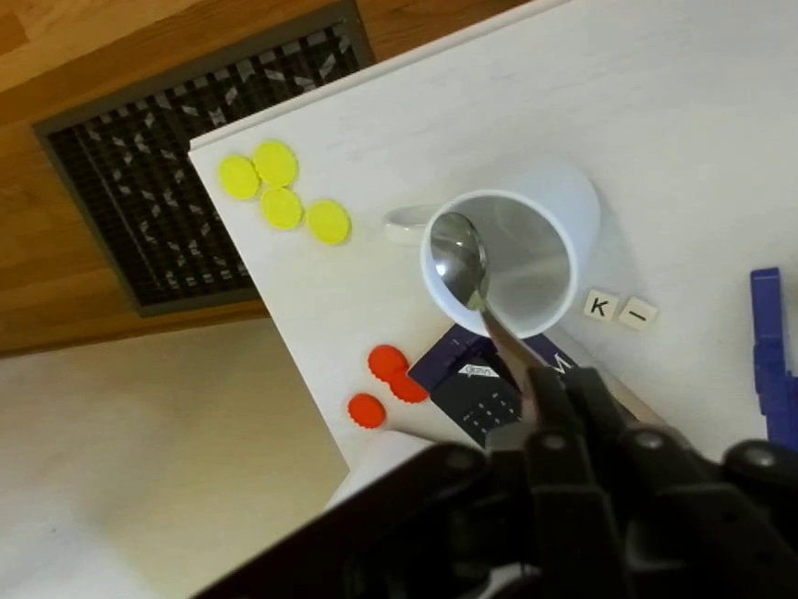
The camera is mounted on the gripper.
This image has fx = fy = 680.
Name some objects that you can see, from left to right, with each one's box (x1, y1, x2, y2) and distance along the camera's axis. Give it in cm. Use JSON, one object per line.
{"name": "metal floor vent", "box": [35, 0, 373, 316], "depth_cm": 143.8}
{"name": "yellow plastic chip", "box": [218, 155, 260, 201], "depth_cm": 49.1}
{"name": "yellow plastic chip", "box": [254, 141, 298, 187], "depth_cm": 47.6}
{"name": "yellow plastic chip", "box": [260, 188, 303, 230], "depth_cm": 49.3}
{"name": "yellow plastic chip", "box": [307, 200, 351, 245], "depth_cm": 48.5}
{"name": "red plastic chip", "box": [347, 394, 386, 429], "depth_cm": 56.2}
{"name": "red plastic chip", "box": [368, 345, 409, 384], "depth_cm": 52.8}
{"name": "white mug", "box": [384, 156, 600, 338], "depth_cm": 40.0}
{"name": "red plastic chip", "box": [388, 374, 429, 404], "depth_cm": 52.9}

